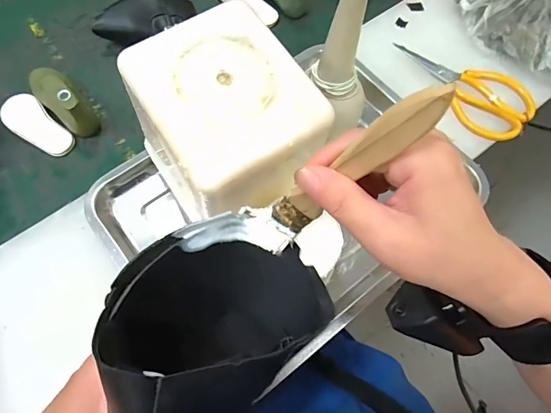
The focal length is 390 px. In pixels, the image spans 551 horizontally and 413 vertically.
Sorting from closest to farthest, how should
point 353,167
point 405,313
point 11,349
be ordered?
1. point 353,167
2. point 405,313
3. point 11,349

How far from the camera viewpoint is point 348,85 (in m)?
0.441

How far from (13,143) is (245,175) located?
1.362 feet

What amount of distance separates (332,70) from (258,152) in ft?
0.585

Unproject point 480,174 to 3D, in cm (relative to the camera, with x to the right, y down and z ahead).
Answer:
(23.4, -3.7, 46.5)

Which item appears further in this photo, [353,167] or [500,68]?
[500,68]

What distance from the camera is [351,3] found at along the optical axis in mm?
357

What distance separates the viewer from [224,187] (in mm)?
295

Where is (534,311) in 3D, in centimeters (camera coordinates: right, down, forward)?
(12.9, 5.2, 20.5)

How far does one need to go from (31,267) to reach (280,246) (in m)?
0.331

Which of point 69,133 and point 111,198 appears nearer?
point 111,198

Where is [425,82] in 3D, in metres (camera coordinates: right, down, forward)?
(0.199, -0.165, 0.536)

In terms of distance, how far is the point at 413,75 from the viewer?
21.42 inches

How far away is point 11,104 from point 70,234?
25.2cm

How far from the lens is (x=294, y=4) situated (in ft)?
2.030

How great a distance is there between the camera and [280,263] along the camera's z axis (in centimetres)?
25.0

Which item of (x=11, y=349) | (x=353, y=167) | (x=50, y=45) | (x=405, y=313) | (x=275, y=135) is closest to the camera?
(x=353, y=167)

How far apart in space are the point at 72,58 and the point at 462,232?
0.619 m

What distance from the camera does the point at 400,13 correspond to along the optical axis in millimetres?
586

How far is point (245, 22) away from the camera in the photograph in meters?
0.333

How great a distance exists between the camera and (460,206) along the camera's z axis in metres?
0.185

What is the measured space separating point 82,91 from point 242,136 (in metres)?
0.392

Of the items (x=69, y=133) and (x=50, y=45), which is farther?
(x=50, y=45)
